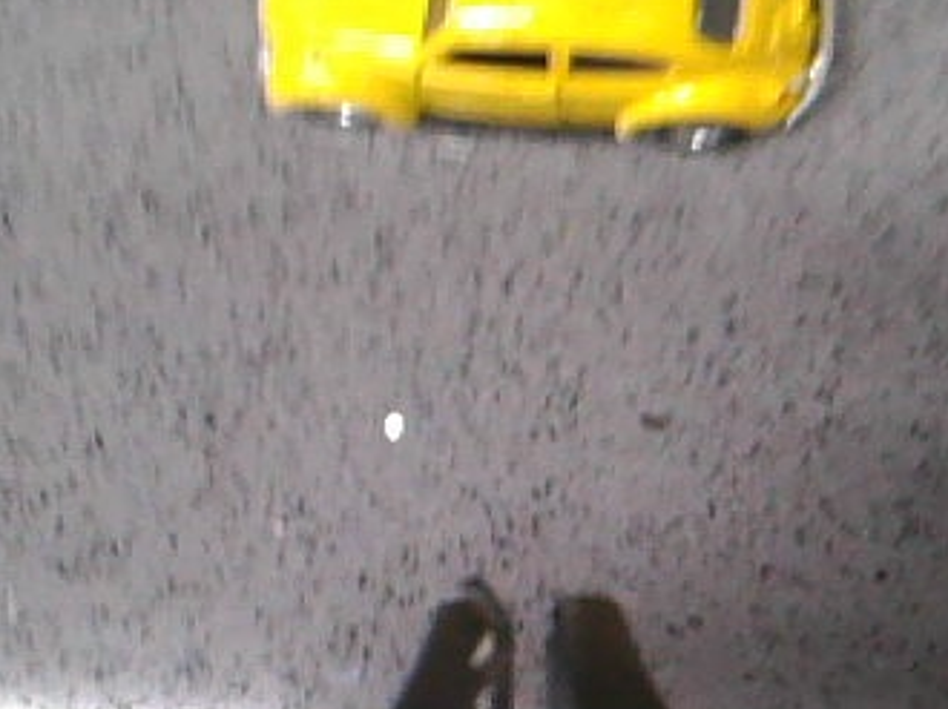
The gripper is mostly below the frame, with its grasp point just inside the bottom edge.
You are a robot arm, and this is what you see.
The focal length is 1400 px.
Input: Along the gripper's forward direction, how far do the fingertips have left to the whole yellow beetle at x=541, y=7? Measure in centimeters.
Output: Roughly 15.1 cm
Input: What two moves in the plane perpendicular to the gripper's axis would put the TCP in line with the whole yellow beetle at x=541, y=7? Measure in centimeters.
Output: 0.7 cm right, 3.6 cm up
